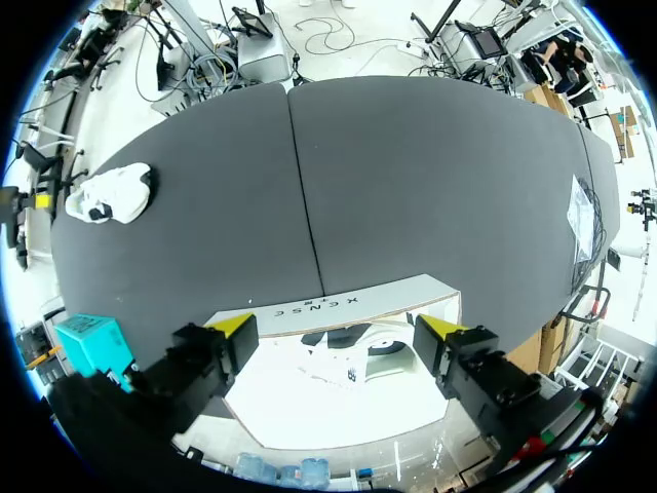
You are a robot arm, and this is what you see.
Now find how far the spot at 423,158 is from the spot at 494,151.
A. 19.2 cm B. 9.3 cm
A

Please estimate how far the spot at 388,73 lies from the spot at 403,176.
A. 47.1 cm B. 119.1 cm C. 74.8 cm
B

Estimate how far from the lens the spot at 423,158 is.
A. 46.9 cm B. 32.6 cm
B

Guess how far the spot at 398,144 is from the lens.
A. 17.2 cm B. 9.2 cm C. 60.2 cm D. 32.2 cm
D

